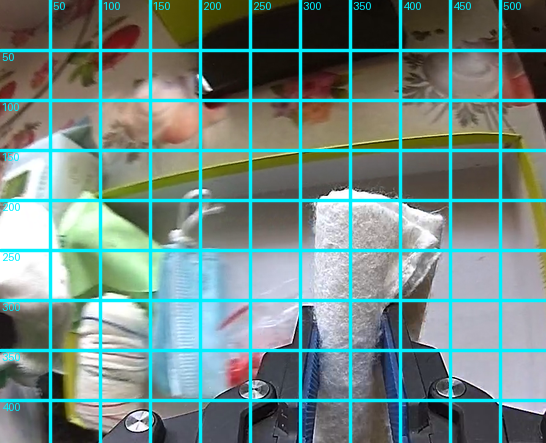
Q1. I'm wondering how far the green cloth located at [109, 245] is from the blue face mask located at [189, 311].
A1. roughly 7.3 centimeters

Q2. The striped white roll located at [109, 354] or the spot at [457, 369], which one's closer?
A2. the spot at [457, 369]

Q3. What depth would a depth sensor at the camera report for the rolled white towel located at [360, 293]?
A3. roughly 10.5 centimeters

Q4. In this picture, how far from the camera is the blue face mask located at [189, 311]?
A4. roughly 19.3 centimeters

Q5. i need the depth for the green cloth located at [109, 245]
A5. roughly 22.2 centimeters

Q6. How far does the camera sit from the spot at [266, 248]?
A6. roughly 22.0 centimeters

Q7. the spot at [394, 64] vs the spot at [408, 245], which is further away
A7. the spot at [394, 64]

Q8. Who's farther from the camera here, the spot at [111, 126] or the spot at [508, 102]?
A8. the spot at [111, 126]

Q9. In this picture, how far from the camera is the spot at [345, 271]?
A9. roughly 10.7 centimeters

